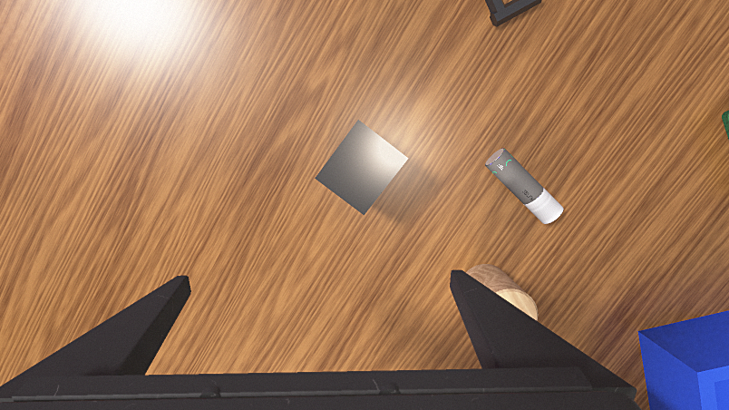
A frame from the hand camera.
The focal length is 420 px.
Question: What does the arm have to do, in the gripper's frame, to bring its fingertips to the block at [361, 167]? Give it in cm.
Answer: 1.6 centimeters to the right, then 1.4 centimeters up, then 8.3 centimeters forward

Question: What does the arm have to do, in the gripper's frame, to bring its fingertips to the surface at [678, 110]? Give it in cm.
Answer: 20.0 centimeters to the right, then 3.4 centimeters up, then 12.8 centimeters forward

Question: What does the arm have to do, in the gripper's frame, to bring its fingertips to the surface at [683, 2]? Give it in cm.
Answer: 19.3 centimeters to the right, then 9.0 centimeters up, then 14.0 centimeters forward

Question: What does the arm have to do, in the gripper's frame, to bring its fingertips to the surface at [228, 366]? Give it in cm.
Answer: 7.0 centimeters to the left, then 12.9 centimeters down, then 10.0 centimeters forward

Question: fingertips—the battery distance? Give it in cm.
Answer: 15.4 centimeters

